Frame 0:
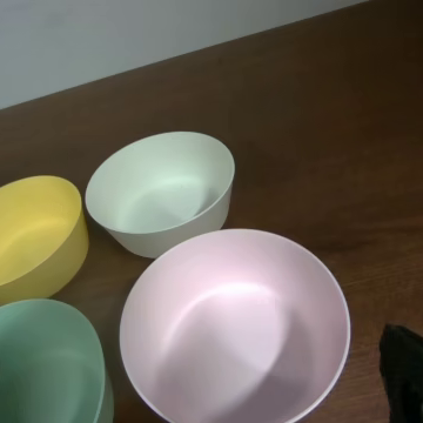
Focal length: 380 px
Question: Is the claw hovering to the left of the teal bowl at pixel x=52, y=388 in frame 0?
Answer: no

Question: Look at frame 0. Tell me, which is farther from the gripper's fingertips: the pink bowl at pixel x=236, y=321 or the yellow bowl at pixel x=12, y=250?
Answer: the yellow bowl

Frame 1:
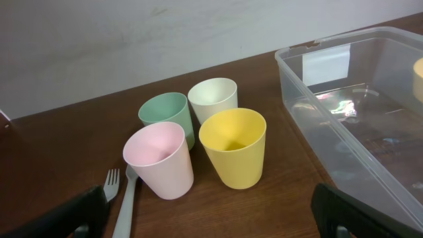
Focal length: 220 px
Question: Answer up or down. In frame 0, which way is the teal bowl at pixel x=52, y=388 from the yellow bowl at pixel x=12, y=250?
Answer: down

